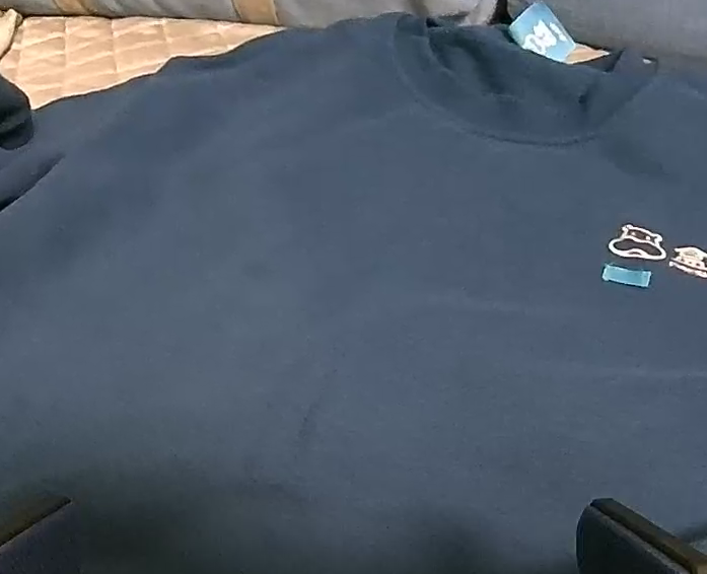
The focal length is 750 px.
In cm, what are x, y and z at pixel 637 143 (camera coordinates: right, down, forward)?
(14.5, -7.4, 36.4)

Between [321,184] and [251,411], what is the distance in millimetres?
124

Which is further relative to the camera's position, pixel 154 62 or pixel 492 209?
pixel 154 62

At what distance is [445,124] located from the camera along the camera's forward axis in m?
0.381

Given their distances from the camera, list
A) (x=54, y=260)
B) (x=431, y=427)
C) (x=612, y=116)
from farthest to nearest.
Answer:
1. (x=612, y=116)
2. (x=54, y=260)
3. (x=431, y=427)

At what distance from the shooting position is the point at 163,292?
286 millimetres

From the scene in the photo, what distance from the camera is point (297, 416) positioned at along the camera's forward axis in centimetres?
23.5

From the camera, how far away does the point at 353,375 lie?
245 millimetres

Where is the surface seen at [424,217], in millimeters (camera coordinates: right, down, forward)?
(29, -28, 310)

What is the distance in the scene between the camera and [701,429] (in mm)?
203

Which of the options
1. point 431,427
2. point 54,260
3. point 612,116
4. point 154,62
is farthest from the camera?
point 154,62

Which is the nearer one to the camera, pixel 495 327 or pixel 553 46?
pixel 495 327

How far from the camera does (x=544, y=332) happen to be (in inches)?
9.79

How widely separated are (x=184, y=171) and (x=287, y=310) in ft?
0.375

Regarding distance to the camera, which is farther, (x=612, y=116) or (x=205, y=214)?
(x=612, y=116)

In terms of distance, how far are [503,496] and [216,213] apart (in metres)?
0.179

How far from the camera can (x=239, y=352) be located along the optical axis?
0.851ft

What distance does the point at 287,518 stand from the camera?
0.673 ft

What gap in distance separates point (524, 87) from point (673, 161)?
0.322 feet

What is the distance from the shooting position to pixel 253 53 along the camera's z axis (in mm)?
433

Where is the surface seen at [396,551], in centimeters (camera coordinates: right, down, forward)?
(1.2, 7.0, 19.2)

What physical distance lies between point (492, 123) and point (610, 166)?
0.227 ft

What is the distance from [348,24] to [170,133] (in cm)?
14.8
